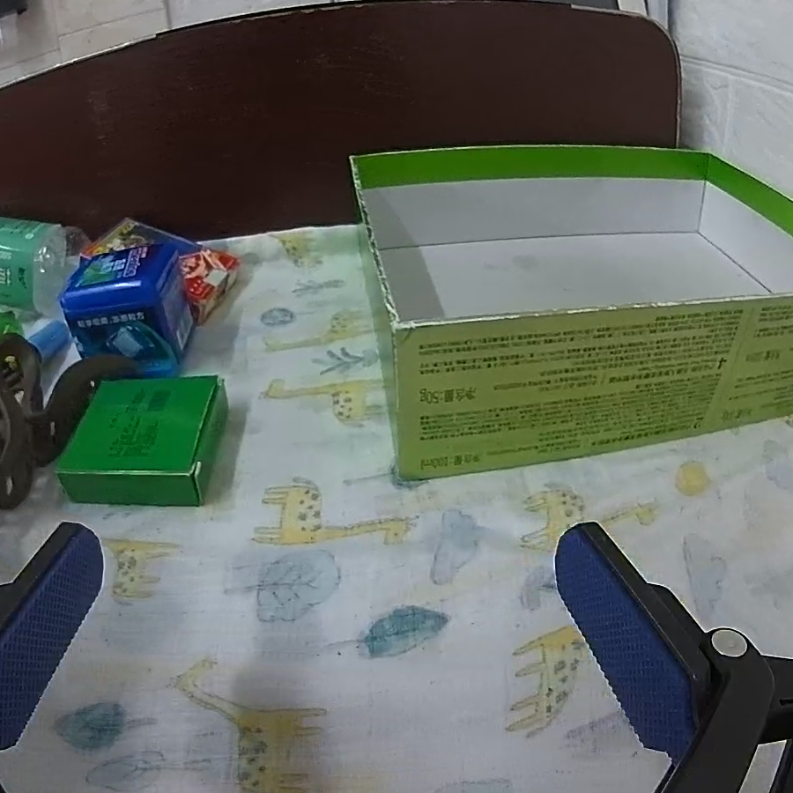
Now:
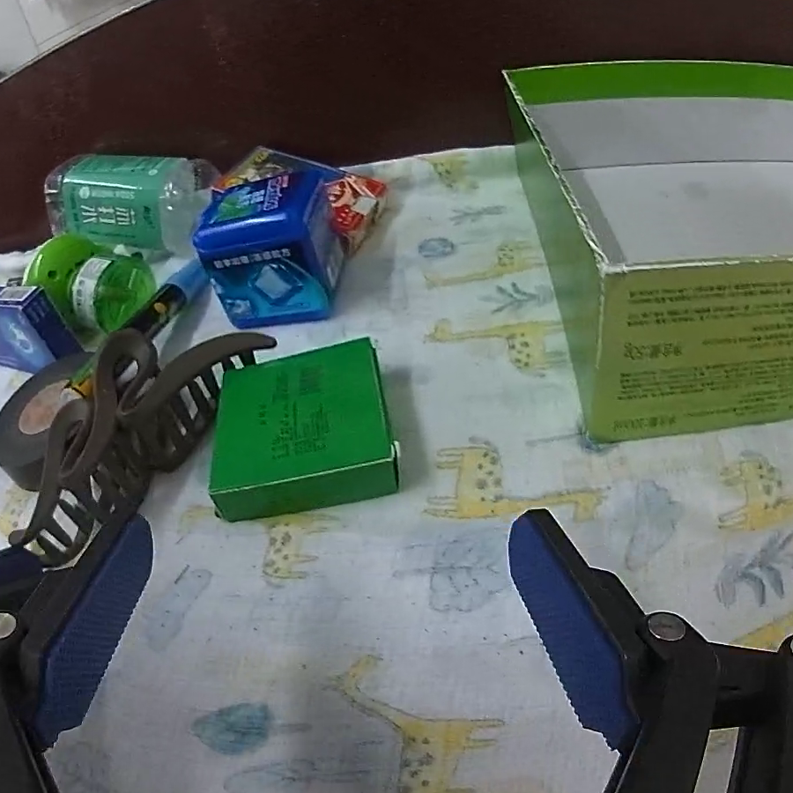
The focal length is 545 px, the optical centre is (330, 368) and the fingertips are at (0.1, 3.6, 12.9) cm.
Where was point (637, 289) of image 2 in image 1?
[425, 342]
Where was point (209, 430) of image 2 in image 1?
[59, 451]
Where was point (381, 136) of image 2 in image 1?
[241, 210]
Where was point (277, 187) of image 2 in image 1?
[137, 257]
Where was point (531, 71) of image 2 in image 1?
[375, 157]
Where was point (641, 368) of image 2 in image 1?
[438, 411]
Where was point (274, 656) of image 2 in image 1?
[124, 662]
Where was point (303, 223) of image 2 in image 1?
[156, 290]
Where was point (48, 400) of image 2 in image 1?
out of view
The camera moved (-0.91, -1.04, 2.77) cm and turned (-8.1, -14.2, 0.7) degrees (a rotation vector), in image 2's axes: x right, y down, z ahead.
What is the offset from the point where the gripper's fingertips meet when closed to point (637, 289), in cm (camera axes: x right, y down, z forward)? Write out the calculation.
In image 1: (425, 342)
Lens distortion: too large to triangulate
Depth: about 11.6 cm
Right of the camera: about 7.4 cm
Down from the camera: about -1.9 cm
Offset = (right, down, depth) - fingertips = (7.4, -1.9, 11.6) - (0.1, 3.6, 12.9) = (7.3, -5.5, -1.3) cm
Between the fingers? no
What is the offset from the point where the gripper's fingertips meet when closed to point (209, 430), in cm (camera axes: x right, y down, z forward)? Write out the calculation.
In image 1: (59, 451)
Lens distortion: too large to triangulate
Depth: about 20.7 cm
Right of the camera = (x - centre x) * depth / focal length = (209 - 330) * 20.7 / 545 = -4.6 cm
Down from the camera = (y - centre y) * depth / focal length = (430 - 368) * 20.7 / 545 = 2.4 cm
Offset = (right, down, depth) - fingertips = (-4.6, 2.4, 20.7) - (0.1, 3.6, 12.9) = (-4.7, -1.2, 7.8) cm
Between the fingers? no
